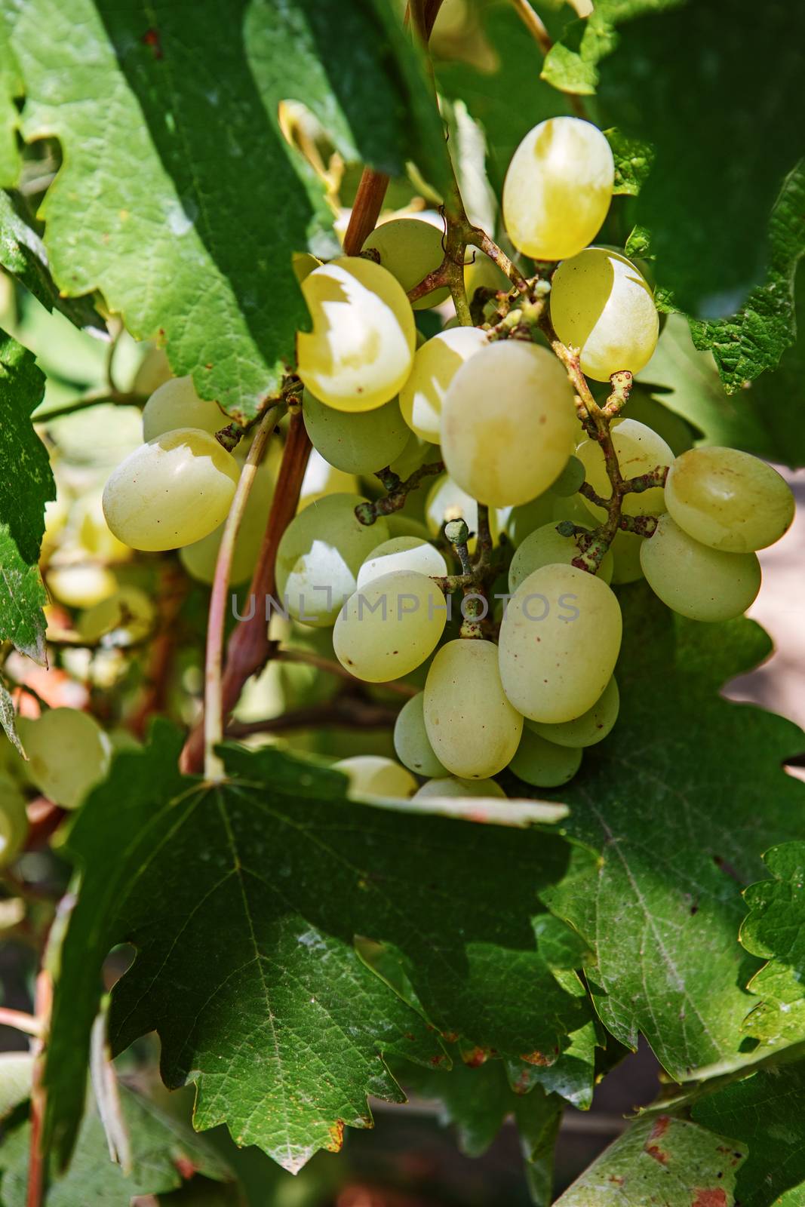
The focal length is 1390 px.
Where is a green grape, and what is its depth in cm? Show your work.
Pixel: (508, 422)
Edge pixels: (493, 506), (521, 342)
Size in pixels = sqrt((521 - 493)^2 + (506 - 342)^2) = 166 px
True size ≈ 2.2 cm
Depth = focal length * true size / size in pixels = 1390 * 2.2 / 166 = 18.4 cm
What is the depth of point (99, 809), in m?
0.182
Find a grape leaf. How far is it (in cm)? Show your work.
Pixel: (292, 949)
Edge pixels: (70, 929), (587, 1007)
Size in pixels = sqrt((587 - 70)^2 + (1007 - 929)^2) = 523 px
True size ≈ 7.8 cm
Depth = focal length * true size / size in pixels = 1390 * 7.8 / 523 = 20.7 cm
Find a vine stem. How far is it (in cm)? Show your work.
Pixel: (219, 603)
Edge pixels: (204, 776), (269, 407)
Size in pixels = sqrt((269 - 204)^2 + (776 - 407)^2) = 375 px
True size ≈ 5.7 cm
Depth = focal length * true size / size in pixels = 1390 * 5.7 / 375 = 21.1 cm
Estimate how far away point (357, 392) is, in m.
0.194
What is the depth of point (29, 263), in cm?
21.7
